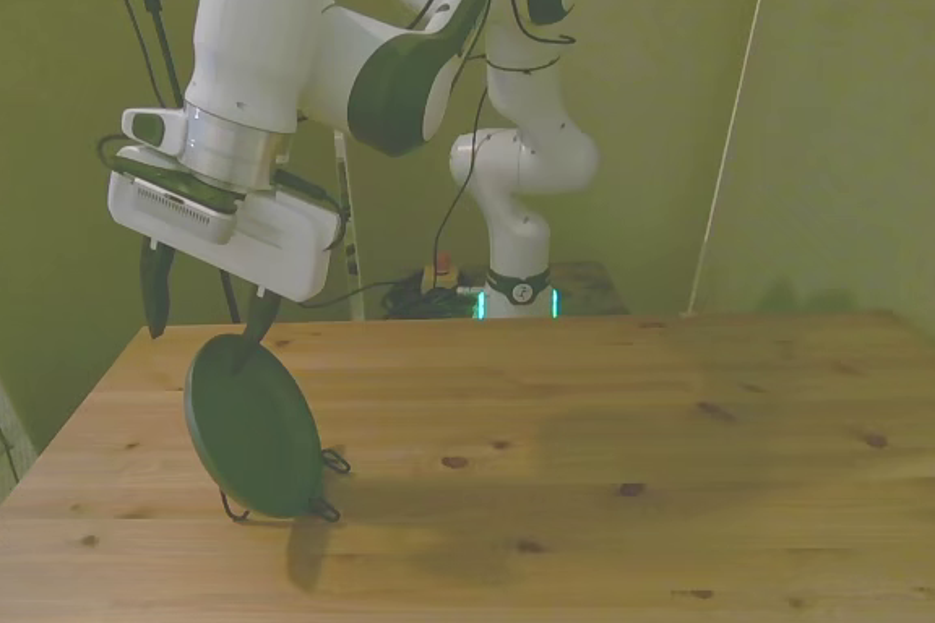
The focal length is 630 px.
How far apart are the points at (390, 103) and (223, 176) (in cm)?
14.2
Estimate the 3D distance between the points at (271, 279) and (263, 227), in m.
0.043
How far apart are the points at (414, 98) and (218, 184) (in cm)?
17.0
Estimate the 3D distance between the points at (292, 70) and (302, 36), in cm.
2.4
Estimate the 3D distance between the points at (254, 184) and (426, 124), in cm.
14.9
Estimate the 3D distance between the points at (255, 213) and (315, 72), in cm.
12.5
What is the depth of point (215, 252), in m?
0.533
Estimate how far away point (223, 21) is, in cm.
43.7
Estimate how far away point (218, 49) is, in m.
0.445
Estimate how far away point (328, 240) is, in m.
0.517
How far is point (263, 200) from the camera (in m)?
0.504
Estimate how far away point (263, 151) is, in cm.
48.5
